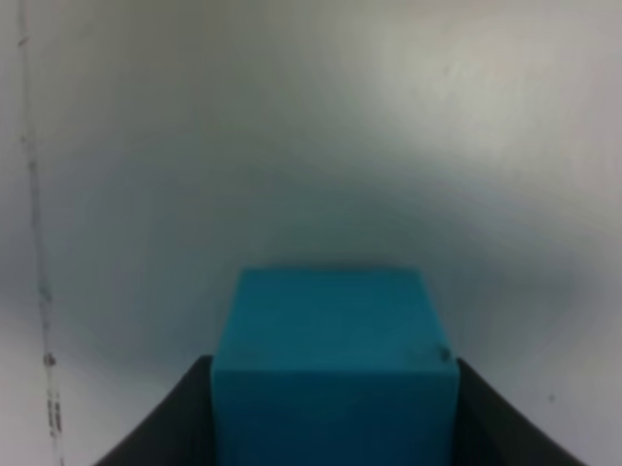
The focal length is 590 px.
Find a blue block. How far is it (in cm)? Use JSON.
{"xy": [335, 368], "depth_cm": 9.4}
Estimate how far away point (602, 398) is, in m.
0.148
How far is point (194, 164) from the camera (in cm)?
12.7
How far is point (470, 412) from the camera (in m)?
0.098
